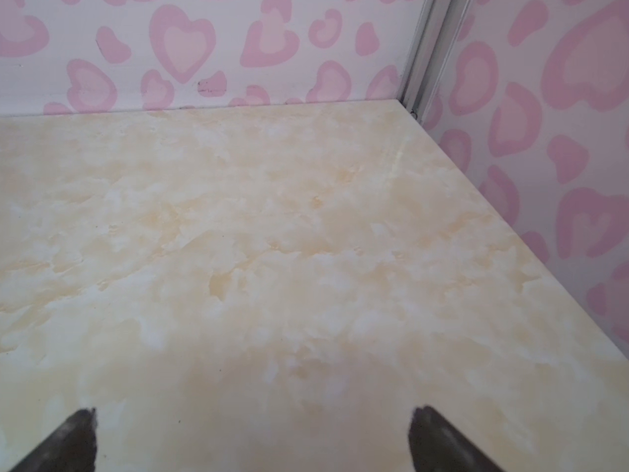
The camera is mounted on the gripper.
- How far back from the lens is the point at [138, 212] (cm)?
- 24.8 cm, roughly.
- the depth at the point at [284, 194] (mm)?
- Around 293 mm.
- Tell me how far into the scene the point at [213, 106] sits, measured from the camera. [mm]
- 417 mm or so.
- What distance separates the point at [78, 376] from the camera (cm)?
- The camera is 16.0 cm from the point at [78, 376].
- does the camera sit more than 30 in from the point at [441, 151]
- no
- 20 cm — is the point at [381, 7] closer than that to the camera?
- no
